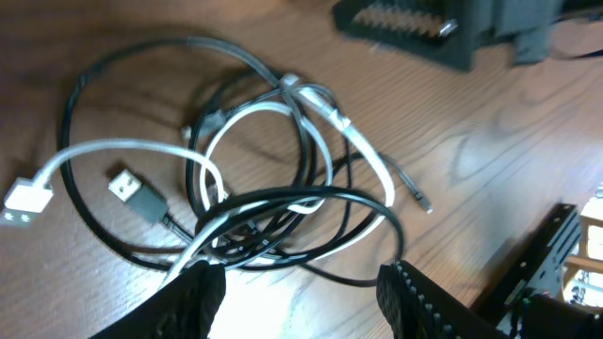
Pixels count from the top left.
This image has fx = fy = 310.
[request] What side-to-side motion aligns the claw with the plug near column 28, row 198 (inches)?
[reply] 5.4 to the left
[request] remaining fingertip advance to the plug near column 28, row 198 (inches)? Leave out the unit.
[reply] 2.3
